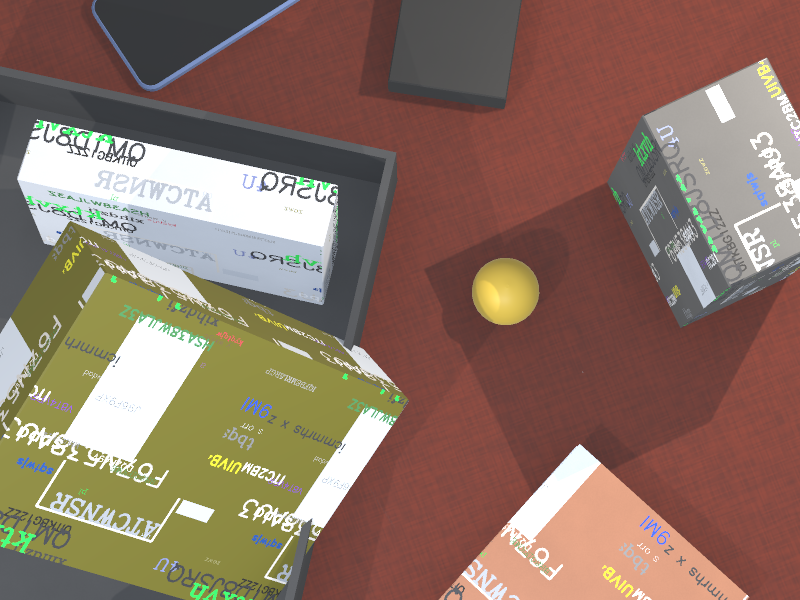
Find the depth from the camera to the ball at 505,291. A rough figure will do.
1009 millimetres
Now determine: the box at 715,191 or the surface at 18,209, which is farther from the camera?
the surface at 18,209
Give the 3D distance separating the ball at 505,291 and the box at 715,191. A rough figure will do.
162 millimetres
